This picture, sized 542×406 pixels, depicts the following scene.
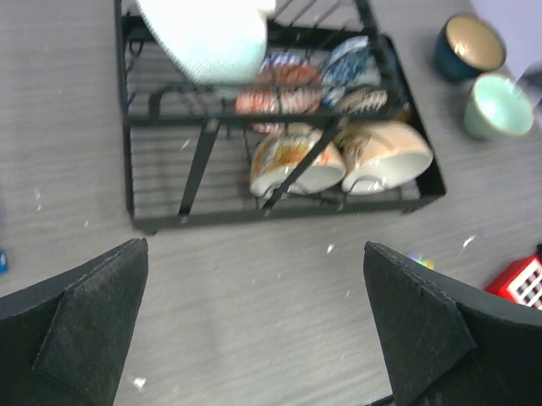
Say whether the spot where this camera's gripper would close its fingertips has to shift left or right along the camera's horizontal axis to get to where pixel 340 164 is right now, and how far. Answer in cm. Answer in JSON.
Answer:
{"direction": "right", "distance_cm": 8.4}

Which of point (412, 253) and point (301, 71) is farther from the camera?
point (412, 253)

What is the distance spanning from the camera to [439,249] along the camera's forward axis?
544 mm

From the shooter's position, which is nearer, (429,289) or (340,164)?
(429,289)

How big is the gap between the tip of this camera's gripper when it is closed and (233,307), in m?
0.305

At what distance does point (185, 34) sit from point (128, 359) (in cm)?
33.1

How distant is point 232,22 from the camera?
0.230 meters

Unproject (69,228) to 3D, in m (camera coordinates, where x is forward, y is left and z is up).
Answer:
(0.413, 0.232, -0.030)

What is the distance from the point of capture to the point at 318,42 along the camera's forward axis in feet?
1.867

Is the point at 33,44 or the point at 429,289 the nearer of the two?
the point at 429,289

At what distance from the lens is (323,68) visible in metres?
0.523

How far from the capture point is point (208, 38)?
0.225 metres

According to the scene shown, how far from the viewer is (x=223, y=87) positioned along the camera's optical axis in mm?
247

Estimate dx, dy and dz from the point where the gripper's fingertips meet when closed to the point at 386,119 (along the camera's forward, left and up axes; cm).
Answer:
(12.9, -9.4, 8.2)

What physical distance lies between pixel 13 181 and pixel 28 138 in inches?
2.32

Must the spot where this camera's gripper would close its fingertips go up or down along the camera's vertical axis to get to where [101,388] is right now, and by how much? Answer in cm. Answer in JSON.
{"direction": "down", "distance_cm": 3.5}

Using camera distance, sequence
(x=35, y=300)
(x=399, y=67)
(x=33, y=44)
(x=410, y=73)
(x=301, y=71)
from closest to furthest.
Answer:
(x=35, y=300) < (x=301, y=71) < (x=33, y=44) < (x=399, y=67) < (x=410, y=73)

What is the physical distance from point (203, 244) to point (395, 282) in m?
0.359

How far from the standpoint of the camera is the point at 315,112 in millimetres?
254

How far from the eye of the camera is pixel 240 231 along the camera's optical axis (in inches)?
18.48

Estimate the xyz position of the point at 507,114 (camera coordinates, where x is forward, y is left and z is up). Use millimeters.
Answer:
(622, -398, 149)

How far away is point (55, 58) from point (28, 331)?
52.9 cm

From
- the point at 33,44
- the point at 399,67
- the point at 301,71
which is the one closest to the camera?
the point at 301,71

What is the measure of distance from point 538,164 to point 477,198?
0.574ft

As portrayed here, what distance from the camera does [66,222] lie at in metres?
0.415

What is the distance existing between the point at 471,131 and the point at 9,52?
2.348 feet

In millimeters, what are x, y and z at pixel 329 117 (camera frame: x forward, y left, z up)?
(261, -41, 61)
